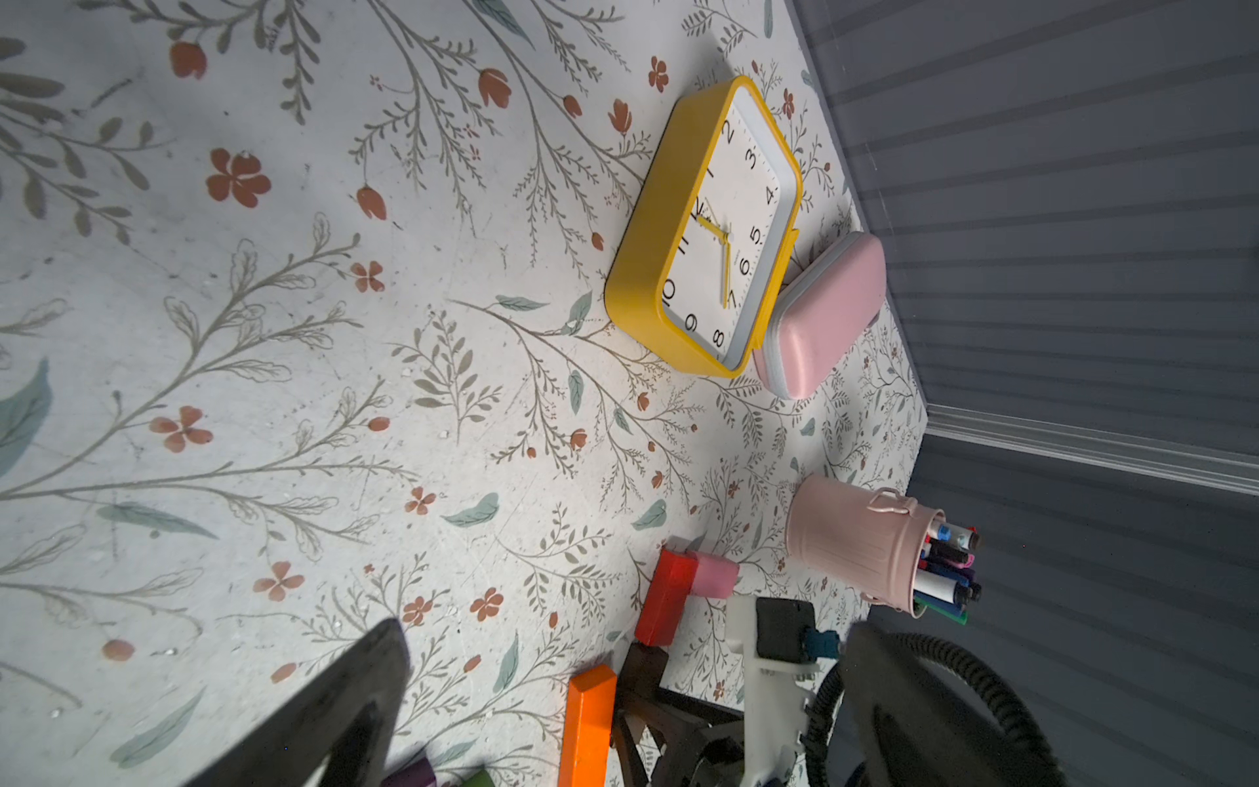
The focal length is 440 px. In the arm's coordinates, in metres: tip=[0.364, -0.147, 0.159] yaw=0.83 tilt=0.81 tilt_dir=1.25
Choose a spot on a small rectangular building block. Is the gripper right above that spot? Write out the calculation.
Small rectangular building block: pixel (675, 566)
Spot straight below the gripper: (409, 476)
Error right in the picture: about 0.161 m
Error up in the picture: about -0.096 m
Picture right, in the arm's axes = (cos(yaw), sin(yaw)) = (cos(0.83), sin(0.83)) = (0.675, 0.738)
Picture up, in the arm's axes = (-sin(yaw), cos(yaw)) = (-0.738, 0.675)
Move = error right * picture right + error up * picture up = 0.161 * (0.675, 0.738) + (-0.096) * (-0.738, 0.675) = (0.180, 0.054) m
Goal = tip + move = (0.364, -0.147) + (0.180, 0.054) = (0.544, -0.093) m
Length of the move = sqrt(0.180^2 + 0.054^2) = 0.188 m
Lined up (within 0.02 m)? 0.188 >= 0.02, so no
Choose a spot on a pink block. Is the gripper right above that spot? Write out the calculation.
Pink block: pixel (719, 572)
Spot straight below the gripper: (409, 476)
Error right in the picture: about 0.210 m
Error up in the picture: about -0.120 m
Picture right, in the arm's axes = (cos(yaw), sin(yaw)) = (cos(0.83), sin(0.83)) = (0.675, 0.738)
Picture up, in the arm's axes = (-sin(yaw), cos(yaw)) = (-0.738, 0.675)
Move = error right * picture right + error up * picture up = 0.210 * (0.675, 0.738) + (-0.120) * (-0.738, 0.675) = (0.230, 0.074) m
Goal = tip + move = (0.364, -0.147) + (0.230, 0.074) = (0.594, -0.073) m
Length of the move = sqrt(0.230^2 + 0.074^2) = 0.242 m
Lined up (within 0.02 m)? 0.242 >= 0.02, so no
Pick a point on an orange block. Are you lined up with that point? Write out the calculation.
Orange block: pixel (592, 690)
Spot straight below the gripper: (409, 476)
Error right in the picture: about 0.087 m
Error up in the picture: about -0.144 m
Picture right, in the arm's axes = (cos(yaw), sin(yaw)) = (cos(0.83), sin(0.83)) = (0.675, 0.738)
Picture up, in the arm's axes = (-sin(yaw), cos(yaw)) = (-0.738, 0.675)
Move = error right * picture right + error up * picture up = 0.087 * (0.675, 0.738) + (-0.144) * (-0.738, 0.675) = (0.165, -0.033) m
Goal = tip + move = (0.364, -0.147) + (0.165, -0.033) = (0.529, -0.180) m
Length of the move = sqrt(0.165^2 + (-0.033)^2) = 0.168 m
Lined up (within 0.02 m)? 0.168 >= 0.02, so no
